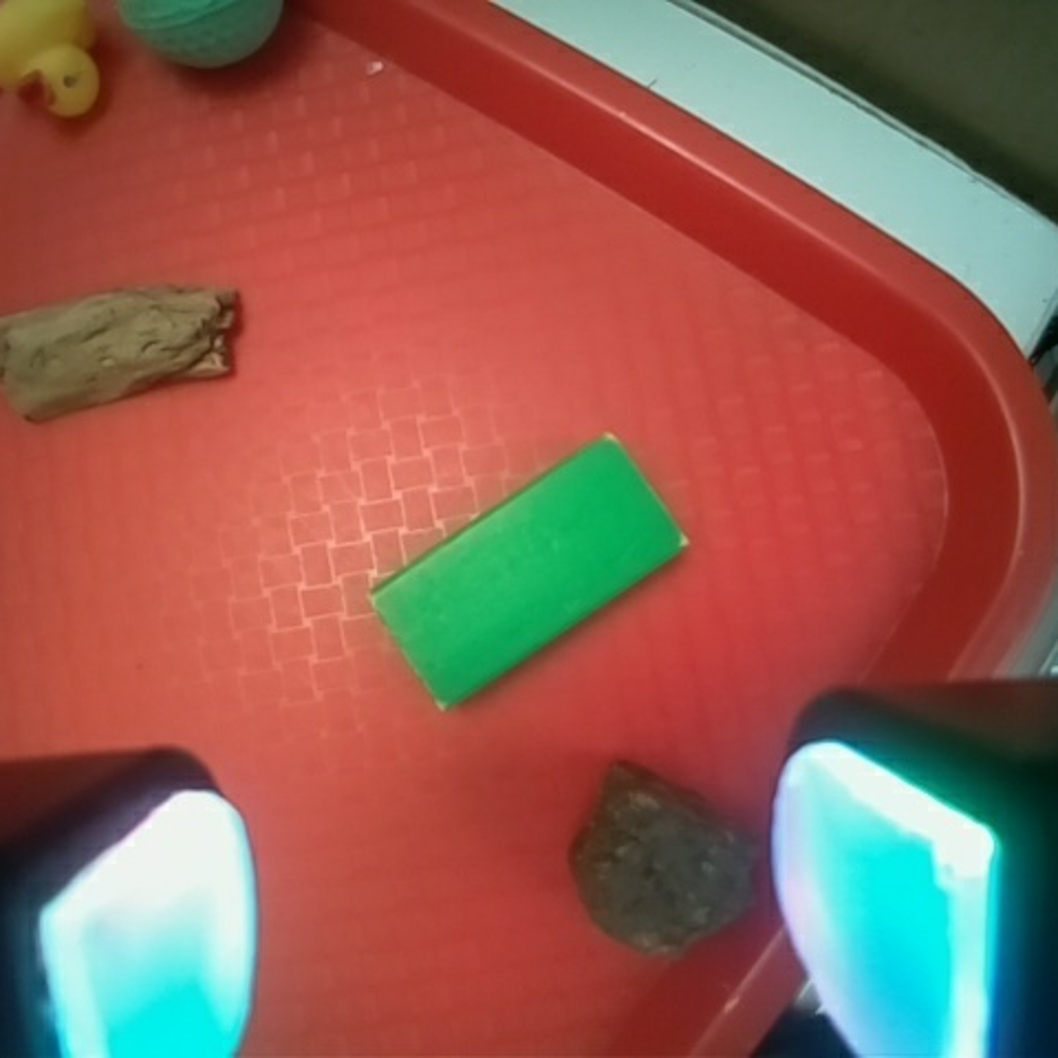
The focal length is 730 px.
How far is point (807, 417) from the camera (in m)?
0.160
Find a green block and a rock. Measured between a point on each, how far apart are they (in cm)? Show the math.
Green block: at (530, 569), depth ≈ 14.7 cm
Rock: at (666, 862), depth ≈ 12.7 cm
Difference in the image plane ≈ 5.7 cm
Depth difference = 14.7 - 12.7 = 2.0 cm
Straight-line distance = √(difference in the image plane² + depth difference²) = √(5.7² + 2.0²) = 6.0 cm
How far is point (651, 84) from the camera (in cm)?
17.5
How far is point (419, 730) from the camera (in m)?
0.156
